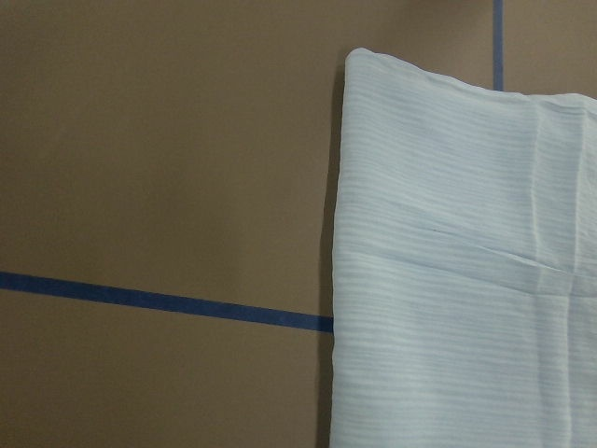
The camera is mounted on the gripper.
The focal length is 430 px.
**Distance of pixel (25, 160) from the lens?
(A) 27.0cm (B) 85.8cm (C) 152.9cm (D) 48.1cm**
(A)

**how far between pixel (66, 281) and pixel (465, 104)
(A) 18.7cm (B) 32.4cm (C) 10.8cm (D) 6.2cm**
(B)

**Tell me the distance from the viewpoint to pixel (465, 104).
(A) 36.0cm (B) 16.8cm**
(A)

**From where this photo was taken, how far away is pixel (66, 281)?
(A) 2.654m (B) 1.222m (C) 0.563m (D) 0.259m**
(D)

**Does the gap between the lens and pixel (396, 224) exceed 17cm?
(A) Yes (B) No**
(A)

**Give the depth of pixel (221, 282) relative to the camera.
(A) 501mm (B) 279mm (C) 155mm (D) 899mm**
(B)

